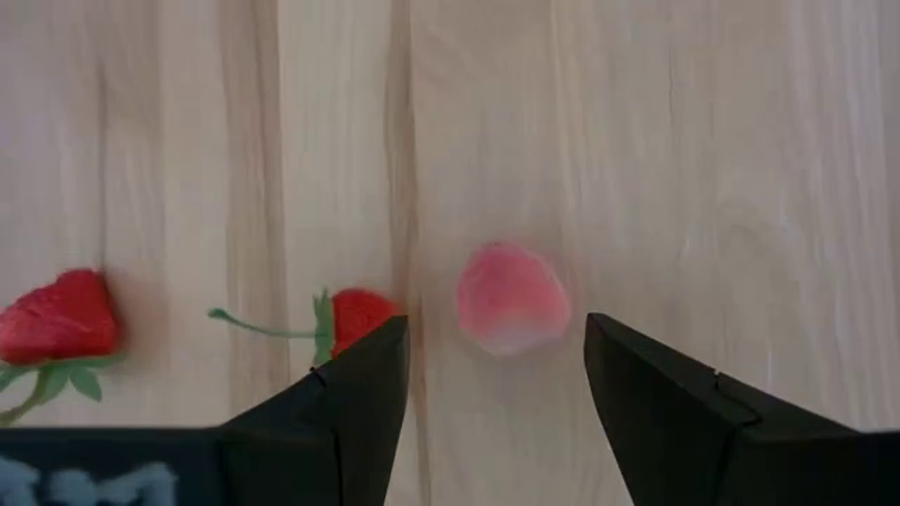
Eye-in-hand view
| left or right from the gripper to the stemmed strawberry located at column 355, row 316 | left |
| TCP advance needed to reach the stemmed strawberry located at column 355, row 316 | 3.0 cm |
